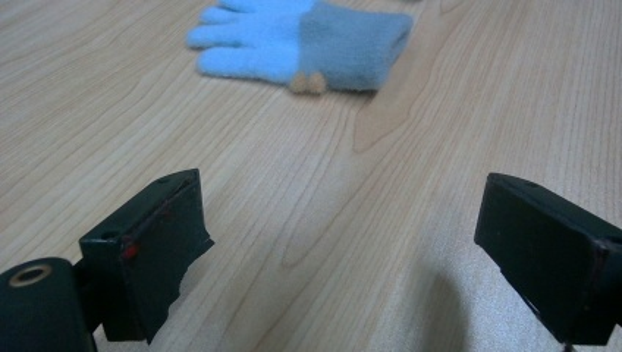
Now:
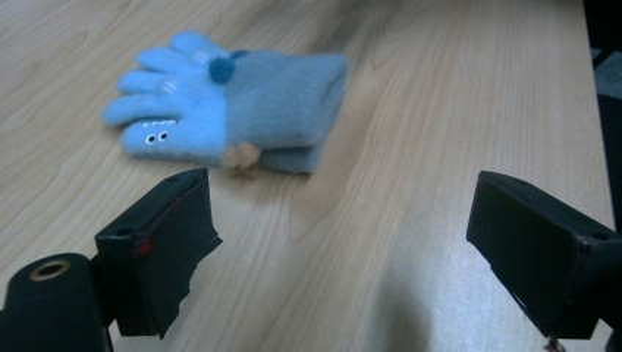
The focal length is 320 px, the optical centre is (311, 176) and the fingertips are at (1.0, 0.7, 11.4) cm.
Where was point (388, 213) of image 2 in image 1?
[453, 135]
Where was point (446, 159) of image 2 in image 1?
[516, 94]
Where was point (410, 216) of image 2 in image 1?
[475, 140]
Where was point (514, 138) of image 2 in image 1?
[592, 79]
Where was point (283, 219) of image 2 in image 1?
[348, 132]
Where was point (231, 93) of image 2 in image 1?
[305, 33]
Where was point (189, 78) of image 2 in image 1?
[267, 17]
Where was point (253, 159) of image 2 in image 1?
[321, 87]
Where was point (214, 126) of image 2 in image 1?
[287, 58]
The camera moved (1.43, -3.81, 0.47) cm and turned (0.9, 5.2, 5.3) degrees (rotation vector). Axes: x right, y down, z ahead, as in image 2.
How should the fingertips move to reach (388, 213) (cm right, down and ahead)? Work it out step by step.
In image 1: (453, 135)
Lens distortion: small
With the camera's turn undone = (453, 135) rotated by (-0.9, -5.2, -5.3) degrees = (415, 130)
Shift in y = 130 - 213 = -83 px
Pixels from centre = 130 - 176 = -46 px
Depth = (focal length · move down - pixels from centre · move ahead) / shift = (320 · (-3.81) - (-46) · 0.47) / (-83) = (-1219.2 - (-21.62)) / (-83) = -1197.58 / (-83) = 14.4 cm
Right of the camera = (x - centre x) · depth / focal length = (388 - 311) · 14.4 / 320 = 3.5 cm
Down from the camera = (y - centre y) · depth / focal length = (213 - 176) · 14.4 / 320 = 1.7 cm
Offset = (right, down, depth) - fingertips = (3.5, 1.7, 14.4) - (1.0, 0.7, 11.4) = (2.5, 1.0, 3.0) cm
Between the fingers? no
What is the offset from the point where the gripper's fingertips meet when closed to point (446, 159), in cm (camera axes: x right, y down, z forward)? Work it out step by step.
In image 1: (516, 94)
Lens distortion: small
With the camera's turn undone = (516, 94) rotated by (-0.9, -5.2, -5.3) degrees = (469, 87)
Shift in y = 87 - 159 = -72 px
Pixels from centre = 87 - 176 = -89 px
Depth = (focal length · move down - pixels from centre · move ahead) / shift = (320 · (-3.81) - (-89) · 0.47) / (-72) = (-1219.2 - (-41.83)) / (-72) = -1177.37 / (-72) = 16.4 cm
Right of the camera = (x - centre x) · depth / focal length = (446 - 311) · 16.4 / 320 = 6.9 cm
Down from the camera = (y - centre y) · depth / focal length = (159 - 176) · 16.4 / 320 = -0.9 cm
Offset = (right, down, depth) - fingertips = (6.9, -0.9, 16.4) - (1.0, 0.7, 11.4) = (5.9, -1.6, 5.0) cm
Between the fingers? no
